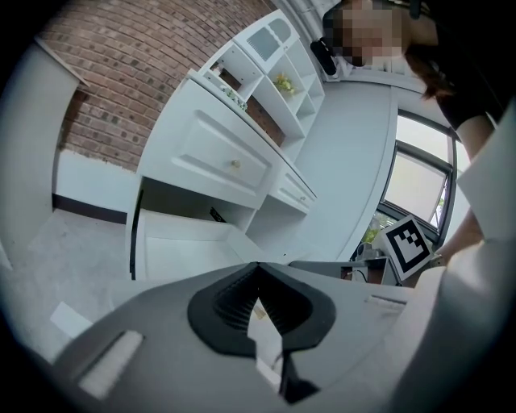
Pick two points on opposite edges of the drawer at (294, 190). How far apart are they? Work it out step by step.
Actual span ≈ 14.0 cm
Endpoints: (287, 204), (300, 180)
Apparent span = sqrt((300 - 287)^2 + (204 - 180)^2) = 27 px
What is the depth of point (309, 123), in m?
1.073
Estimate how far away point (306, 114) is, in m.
1.089
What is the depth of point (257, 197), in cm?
43.1
